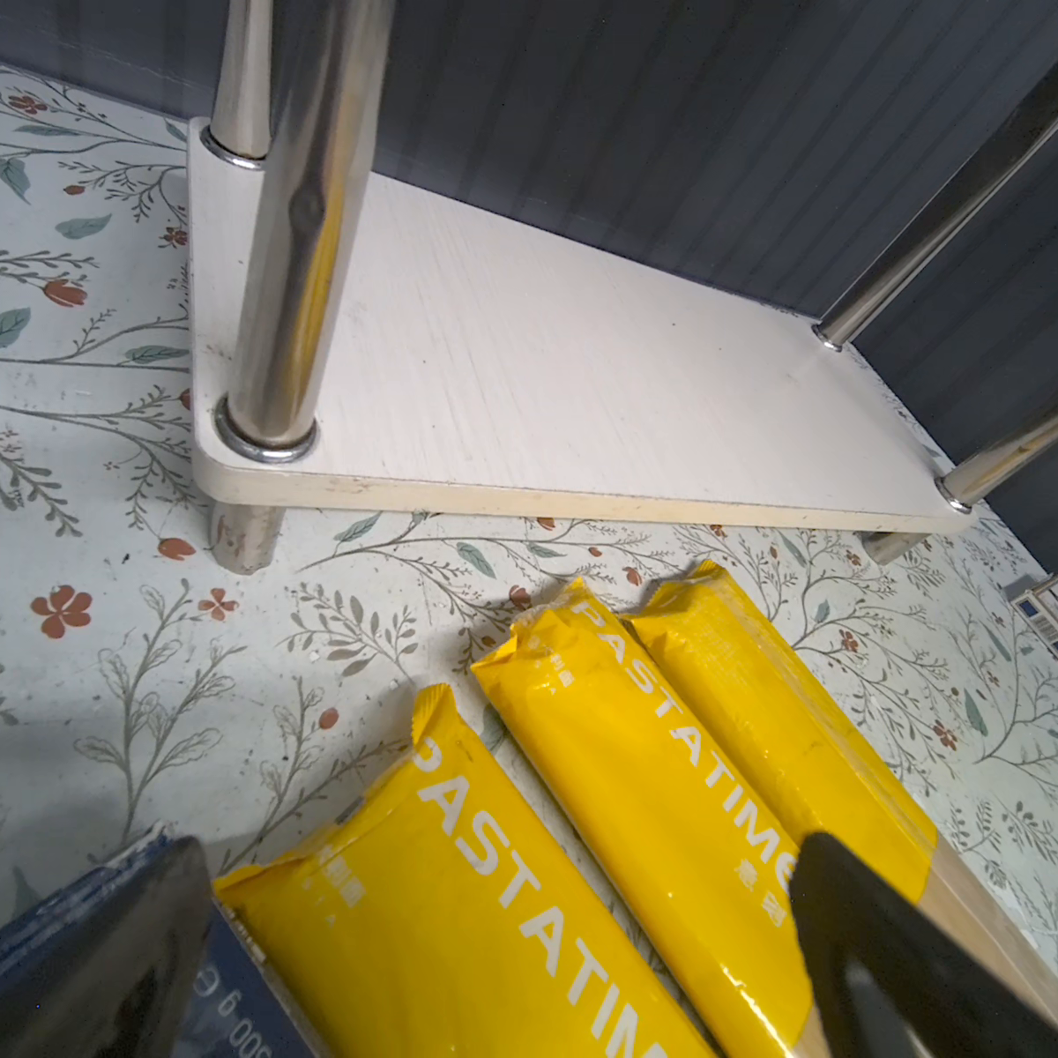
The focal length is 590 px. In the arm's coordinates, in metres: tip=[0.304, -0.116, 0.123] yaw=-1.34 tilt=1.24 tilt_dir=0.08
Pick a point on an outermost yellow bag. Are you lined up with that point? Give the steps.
Outermost yellow bag: at (756, 696)
Where the gripper would land, going straight down: (358, 966)
Gap right in the picture ≈ 0.167 m
Gap up in the picture ≈ 0.104 m
Picture right, in the arm's axes = (cos(yaw), sin(yaw)) = (cos(-1.34), sin(-1.34)) = (0.229, -0.973)
Picture up, in the arm's axes = (-sin(yaw), cos(yaw)) = (0.973, 0.229)
Move = gap right · picture right + gap up · picture up = 0.167 · (0.229, -0.973) + 0.104 · (0.973, 0.229) = (0.139, -0.139) m
Target = tip + move = (0.304, -0.116) + (0.139, -0.139) = (0.443, -0.255) m
Distance to move = √(0.139² + (-0.139)²) = 0.197 m
Lined up (within 0.02 m)? 0.197 ≥ 0.02, so no
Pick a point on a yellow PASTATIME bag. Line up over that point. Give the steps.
Yellow PASTATIME bag: at (690, 846)
Where the gripper would land, going straight down: (358, 966)
Gap right in the picture ≈ 0.112 m
Gap up in the picture ≈ 0.037 m
Picture right, in the arm's axes = (cos(yaw), sin(yaw)) = (cos(-1.34), sin(-1.34)) = (0.229, -0.973)
Picture up, in the arm's axes = (-sin(yaw), cos(yaw)) = (0.973, 0.229)
Move = gap right · picture right + gap up · picture up = 0.112 · (0.229, -0.973) + 0.037 · (0.973, 0.229) = (0.062, -0.101) m
Target = tip + move = (0.304, -0.116) + (0.062, -0.101) = (0.366, -0.217) m
Distance to move = √(0.062² + (-0.101)²) = 0.119 m
Lined up already (within 0.02 m)? 0.119 ≥ 0.02, so no
